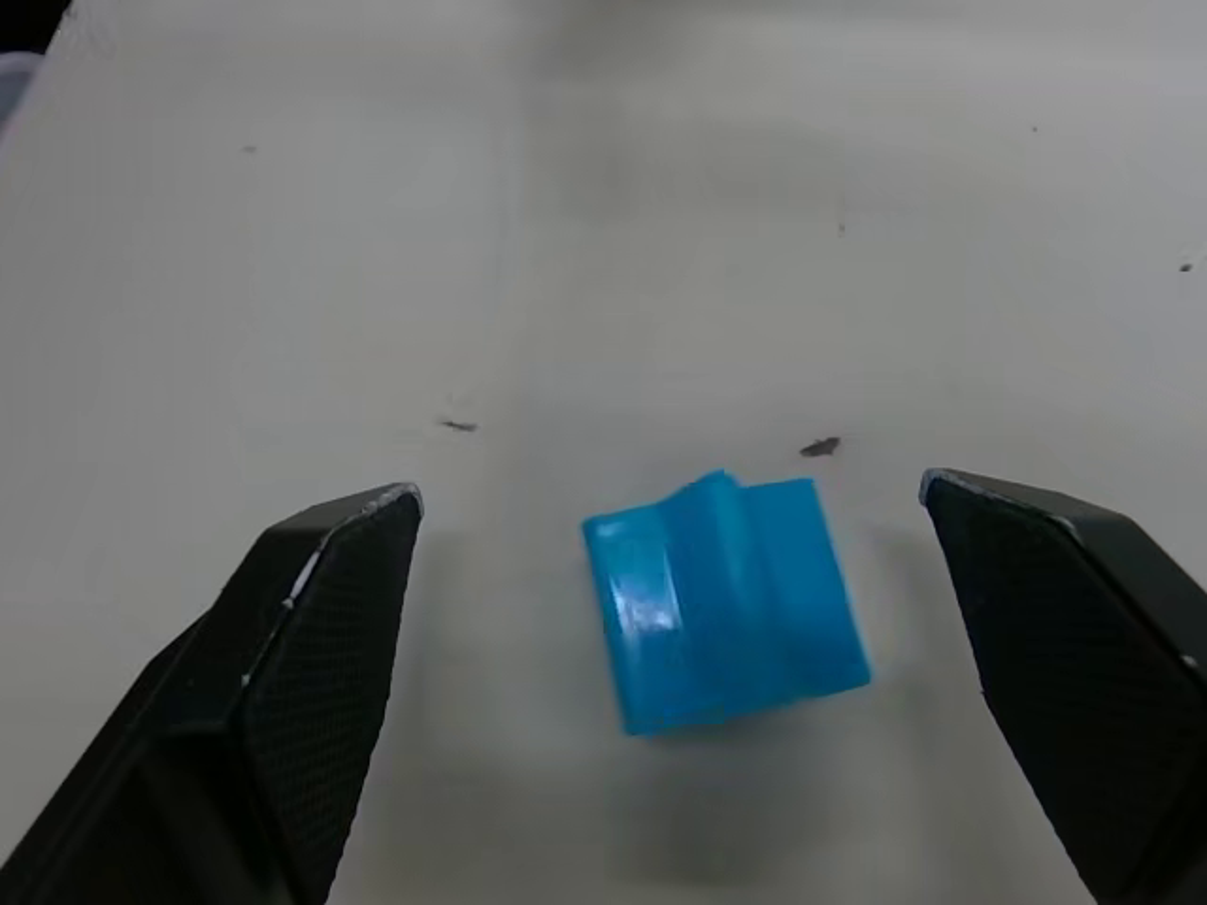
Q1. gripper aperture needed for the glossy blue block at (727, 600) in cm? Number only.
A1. 3.1

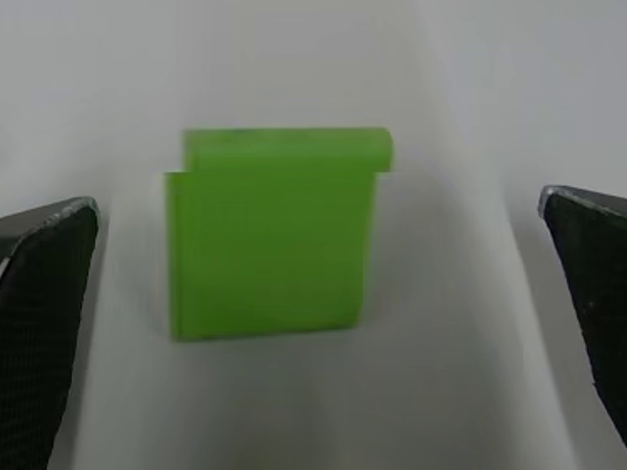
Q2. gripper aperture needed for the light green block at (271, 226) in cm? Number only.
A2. 3.2

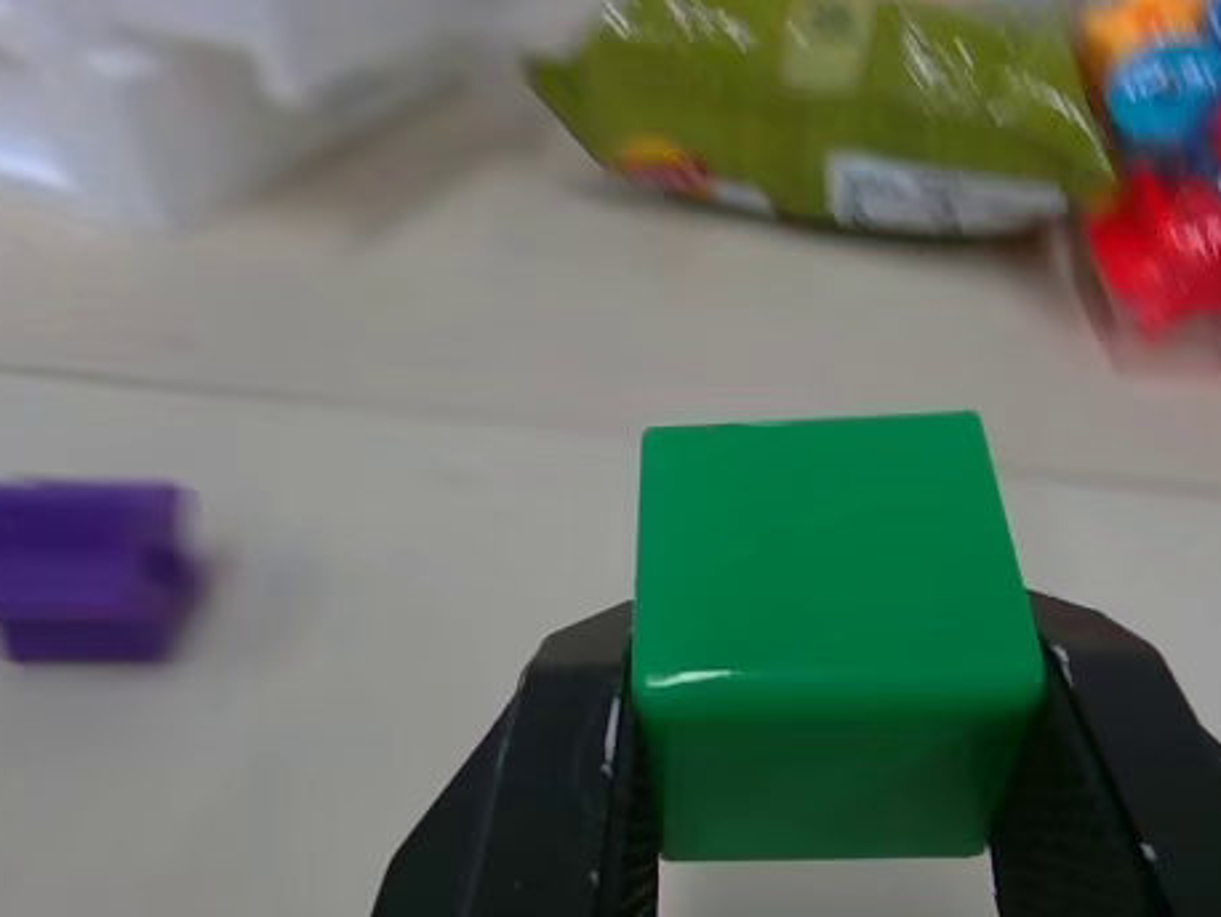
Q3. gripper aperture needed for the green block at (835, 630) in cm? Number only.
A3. 2.9

